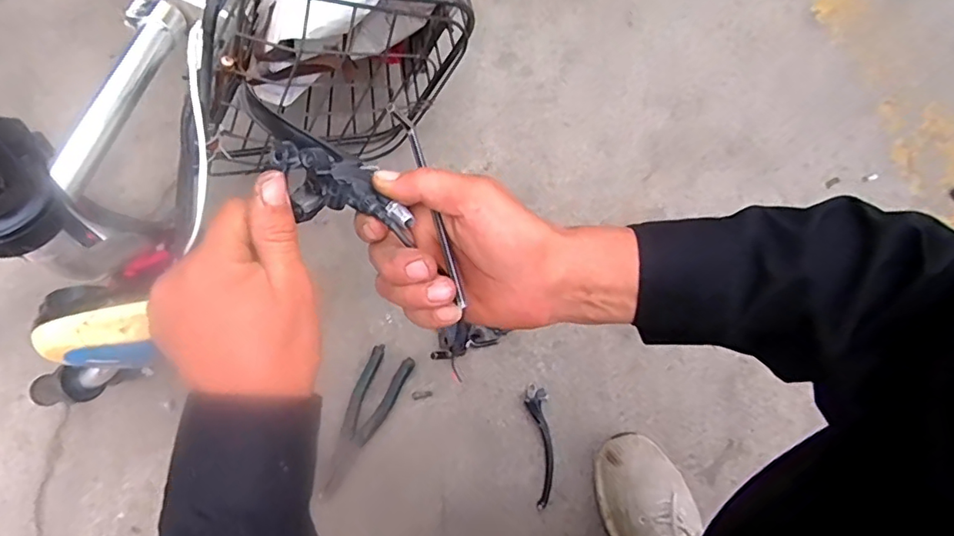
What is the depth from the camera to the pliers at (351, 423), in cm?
68.7
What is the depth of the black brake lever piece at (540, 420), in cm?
68.1
